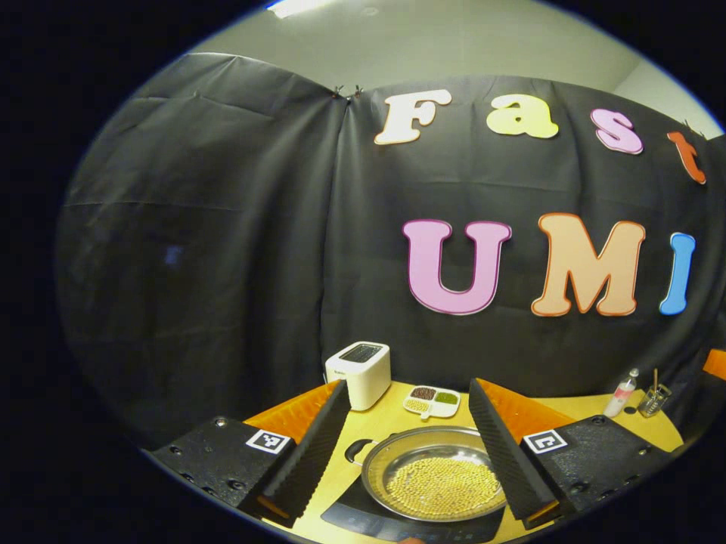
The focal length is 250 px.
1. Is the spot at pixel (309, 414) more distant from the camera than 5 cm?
yes
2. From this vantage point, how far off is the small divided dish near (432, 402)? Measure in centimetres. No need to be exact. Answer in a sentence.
The small divided dish near (432, 402) has a depth from the camera of 56 cm.
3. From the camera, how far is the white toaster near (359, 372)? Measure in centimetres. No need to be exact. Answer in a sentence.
Measured from the camera, the white toaster near (359, 372) is 53 cm away.
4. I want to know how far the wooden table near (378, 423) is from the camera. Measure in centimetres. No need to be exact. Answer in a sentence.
From where the picture was taken, the wooden table near (378, 423) is about 50 cm away.
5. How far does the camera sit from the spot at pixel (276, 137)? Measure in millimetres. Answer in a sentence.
Relative to the camera, the spot at pixel (276, 137) sits at a depth of 683 mm.
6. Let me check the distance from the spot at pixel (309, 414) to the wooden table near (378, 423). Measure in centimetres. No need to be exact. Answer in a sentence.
The distance separating the spot at pixel (309, 414) and the wooden table near (378, 423) is roughly 54 cm.
